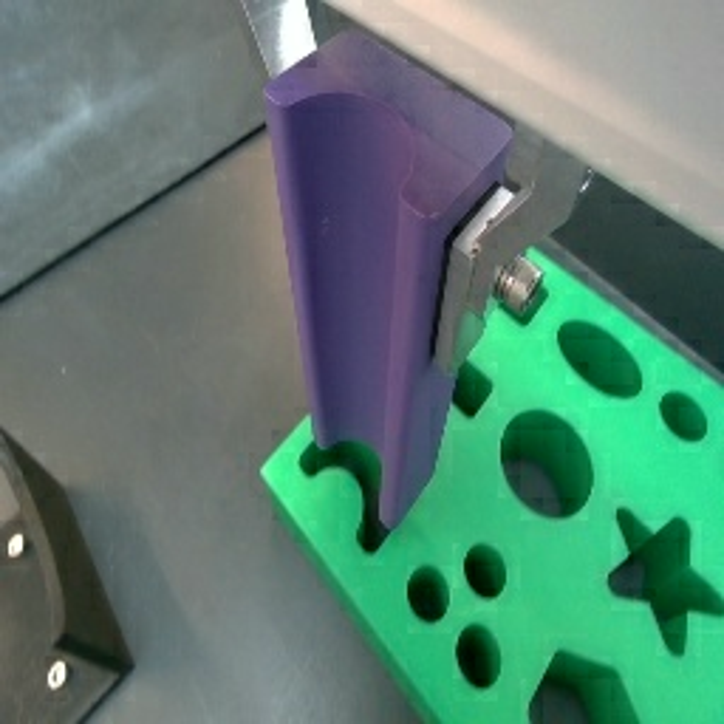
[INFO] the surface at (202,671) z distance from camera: 26 cm.
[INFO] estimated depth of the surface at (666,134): 6 cm.
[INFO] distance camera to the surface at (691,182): 6 cm.
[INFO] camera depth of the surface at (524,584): 22 cm.
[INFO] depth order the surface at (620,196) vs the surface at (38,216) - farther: The surface at (38,216).
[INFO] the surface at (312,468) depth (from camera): 28 cm.
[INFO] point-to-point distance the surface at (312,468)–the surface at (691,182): 24 cm.
